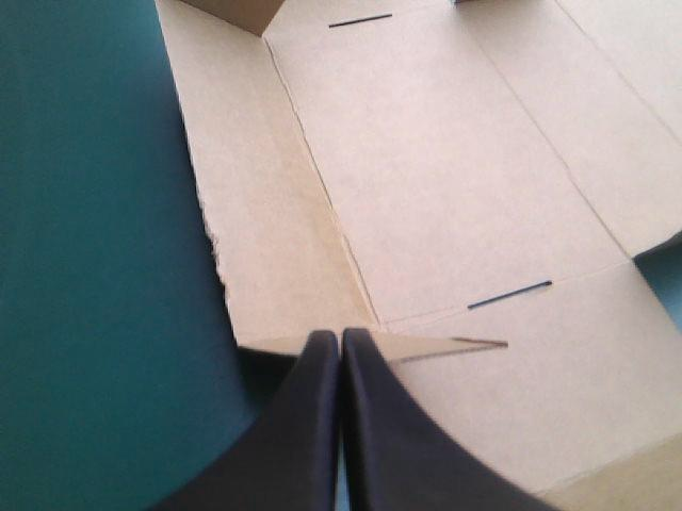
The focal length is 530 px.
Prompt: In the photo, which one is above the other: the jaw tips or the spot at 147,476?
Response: In the photo, the jaw tips are above the spot at 147,476.

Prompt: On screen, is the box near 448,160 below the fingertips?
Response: No.

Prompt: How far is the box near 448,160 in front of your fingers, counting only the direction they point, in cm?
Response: About 26.9 cm.

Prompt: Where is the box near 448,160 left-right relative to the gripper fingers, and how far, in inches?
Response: It comes to 3.2 in to the right.

